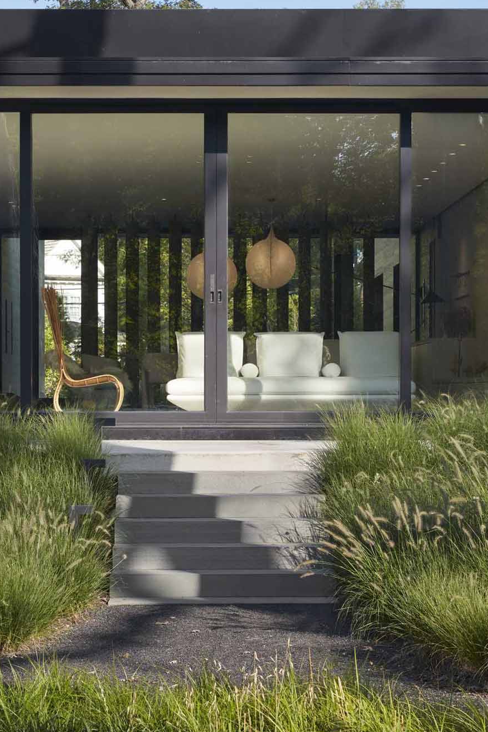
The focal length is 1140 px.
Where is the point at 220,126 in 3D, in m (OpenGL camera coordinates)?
(-0.18, 1.85, -8.72)

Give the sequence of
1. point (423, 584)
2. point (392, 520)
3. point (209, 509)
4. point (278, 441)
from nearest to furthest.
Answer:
point (423, 584) < point (392, 520) < point (209, 509) < point (278, 441)

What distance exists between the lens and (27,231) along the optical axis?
29.0 feet

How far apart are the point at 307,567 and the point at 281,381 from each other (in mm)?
3350

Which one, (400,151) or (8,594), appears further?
(400,151)

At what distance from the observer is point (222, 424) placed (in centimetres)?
873

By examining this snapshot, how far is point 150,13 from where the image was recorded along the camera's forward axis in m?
8.49

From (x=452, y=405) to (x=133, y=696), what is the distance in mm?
4282

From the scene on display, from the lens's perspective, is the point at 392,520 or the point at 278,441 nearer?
the point at 392,520

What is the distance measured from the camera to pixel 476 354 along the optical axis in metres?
8.97

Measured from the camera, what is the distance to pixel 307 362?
8.90 metres

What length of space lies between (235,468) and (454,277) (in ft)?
8.81

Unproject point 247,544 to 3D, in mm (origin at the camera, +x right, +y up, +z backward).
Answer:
(17, -946, -6200)

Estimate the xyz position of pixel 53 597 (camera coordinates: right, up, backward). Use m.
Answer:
(-0.77, -0.93, -4.67)

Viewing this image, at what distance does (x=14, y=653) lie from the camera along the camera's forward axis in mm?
4534

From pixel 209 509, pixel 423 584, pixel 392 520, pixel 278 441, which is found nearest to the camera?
pixel 423 584

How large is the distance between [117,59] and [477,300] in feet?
10.9

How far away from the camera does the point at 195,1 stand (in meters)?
23.9

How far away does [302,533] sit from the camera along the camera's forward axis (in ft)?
20.6

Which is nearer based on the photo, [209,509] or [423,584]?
[423,584]

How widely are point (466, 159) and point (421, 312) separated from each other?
1261mm

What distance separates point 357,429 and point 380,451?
0.31m

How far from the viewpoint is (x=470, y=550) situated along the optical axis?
4690 mm
